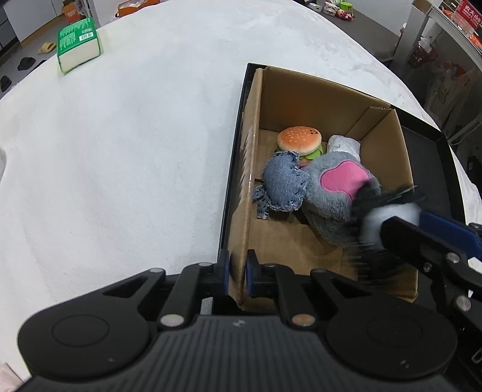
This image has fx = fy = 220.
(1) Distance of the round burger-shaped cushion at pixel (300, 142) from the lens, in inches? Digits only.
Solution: 7.8
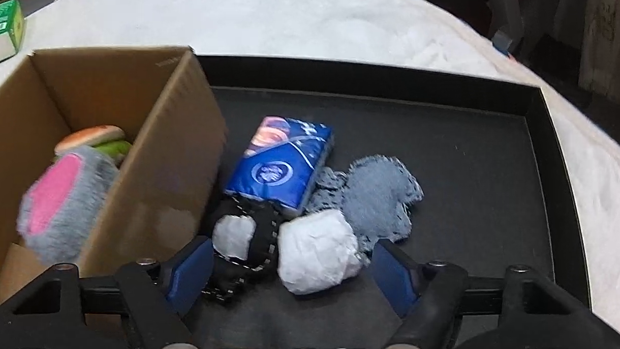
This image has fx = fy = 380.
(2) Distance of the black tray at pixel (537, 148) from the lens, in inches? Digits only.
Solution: 9.1
